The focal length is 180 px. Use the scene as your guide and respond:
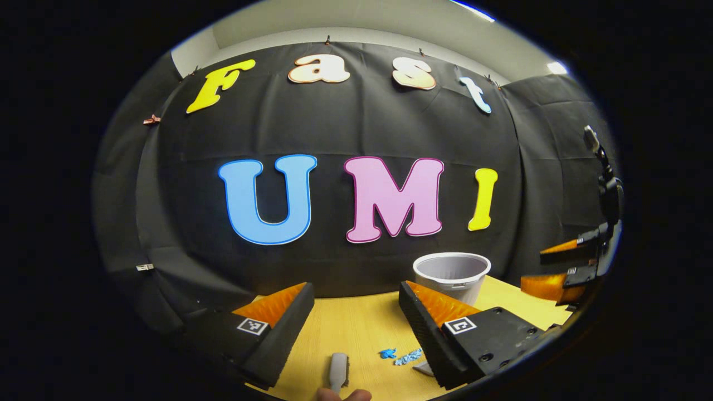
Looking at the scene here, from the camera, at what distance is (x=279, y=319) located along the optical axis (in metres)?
0.078

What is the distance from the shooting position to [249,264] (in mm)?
498

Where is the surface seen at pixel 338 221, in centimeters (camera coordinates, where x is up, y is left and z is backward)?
(-5.9, 5.0, -52.4)

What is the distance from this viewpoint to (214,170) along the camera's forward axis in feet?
1.442

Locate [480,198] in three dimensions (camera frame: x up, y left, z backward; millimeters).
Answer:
(27, -497, -580)

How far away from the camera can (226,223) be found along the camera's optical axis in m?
0.465

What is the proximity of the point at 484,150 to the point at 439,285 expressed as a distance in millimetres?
630

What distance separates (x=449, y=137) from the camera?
0.547 m

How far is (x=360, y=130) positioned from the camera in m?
0.499

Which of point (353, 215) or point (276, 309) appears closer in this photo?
point (276, 309)

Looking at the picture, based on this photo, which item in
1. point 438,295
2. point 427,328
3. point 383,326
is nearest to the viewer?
point 427,328

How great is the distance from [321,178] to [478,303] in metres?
0.728

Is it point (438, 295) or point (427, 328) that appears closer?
point (427, 328)

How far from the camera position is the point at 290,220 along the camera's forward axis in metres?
0.489

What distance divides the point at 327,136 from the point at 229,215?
1.356ft

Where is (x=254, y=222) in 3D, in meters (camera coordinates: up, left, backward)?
(-0.062, 0.304, -0.474)

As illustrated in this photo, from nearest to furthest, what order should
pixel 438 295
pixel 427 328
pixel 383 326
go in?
pixel 427 328
pixel 438 295
pixel 383 326

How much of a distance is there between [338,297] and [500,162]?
37.07 inches

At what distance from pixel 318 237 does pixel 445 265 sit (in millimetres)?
398

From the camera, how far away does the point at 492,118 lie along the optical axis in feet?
1.839

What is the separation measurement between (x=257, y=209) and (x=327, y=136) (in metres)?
0.324

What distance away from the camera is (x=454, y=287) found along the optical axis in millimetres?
294
